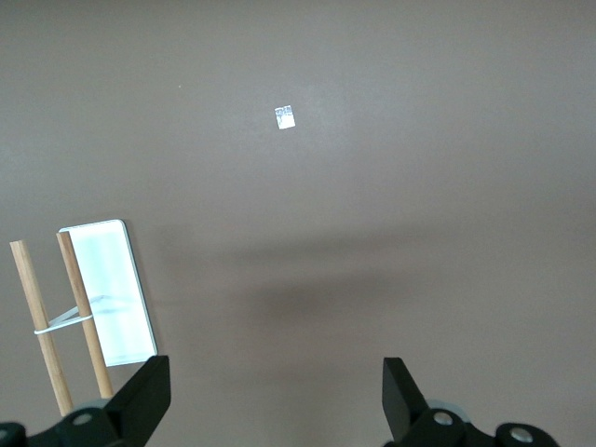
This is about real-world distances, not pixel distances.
line length point column 276, row 260 to point column 20, row 351: 18.6 inches
point column 160, row 104 → point column 545, row 128 length: 22.2 inches
nearer to lens (point column 545, row 128 / point column 20, row 351): point column 545, row 128
